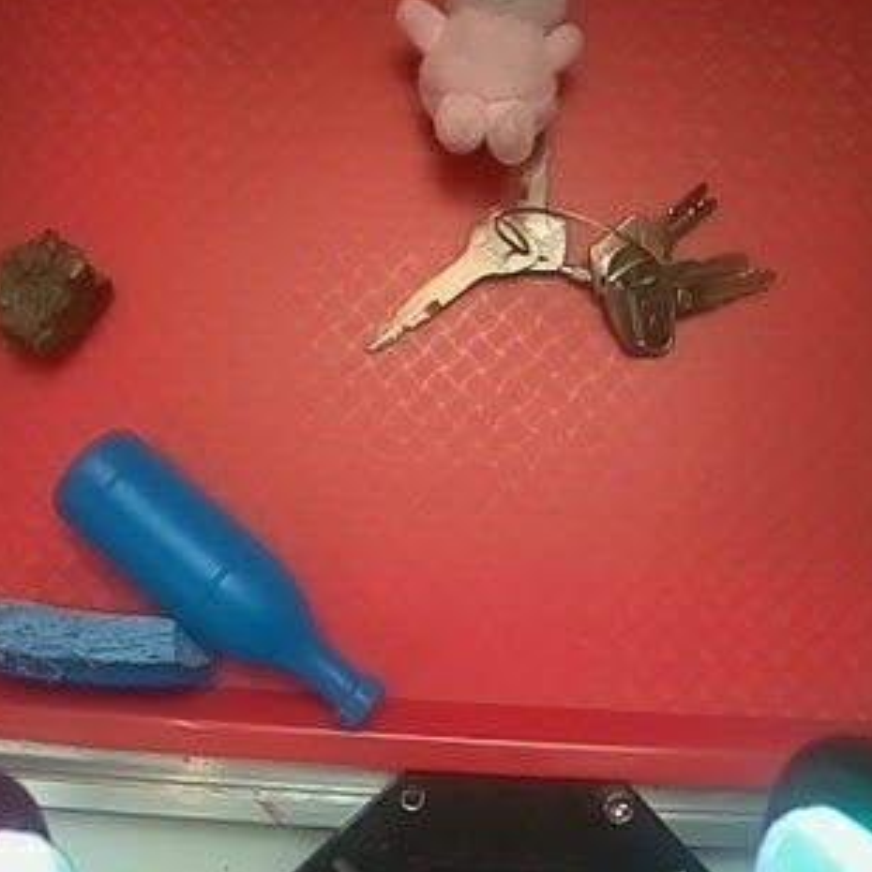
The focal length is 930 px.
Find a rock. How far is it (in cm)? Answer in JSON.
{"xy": [43, 296], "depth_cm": 28.0}
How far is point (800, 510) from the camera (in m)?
0.30
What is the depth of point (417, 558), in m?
0.30
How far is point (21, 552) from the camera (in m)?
0.30
